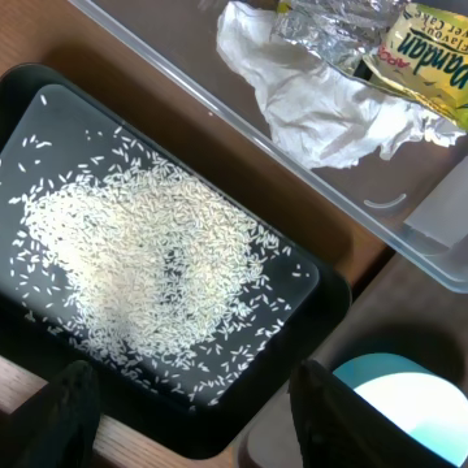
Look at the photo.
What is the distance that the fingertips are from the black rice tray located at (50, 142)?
239 millimetres

